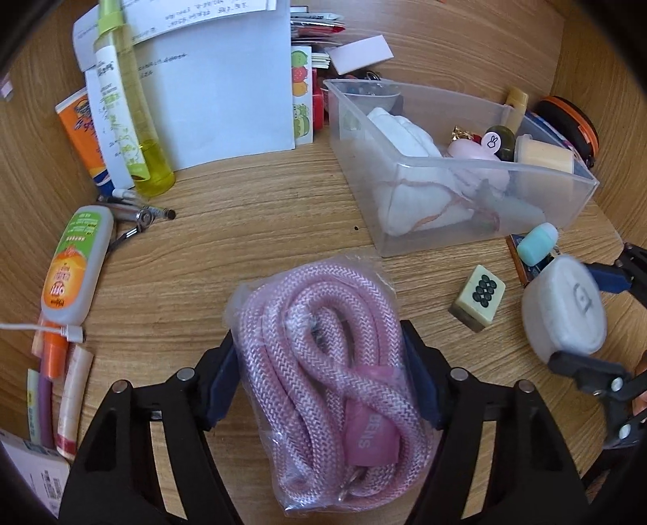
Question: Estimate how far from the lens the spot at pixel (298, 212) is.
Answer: 7.0 inches

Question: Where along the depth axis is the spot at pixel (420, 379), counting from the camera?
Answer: 3.1 inches

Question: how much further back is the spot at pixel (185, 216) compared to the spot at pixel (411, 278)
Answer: 1.3 inches

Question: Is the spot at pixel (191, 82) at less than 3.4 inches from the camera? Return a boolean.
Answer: False

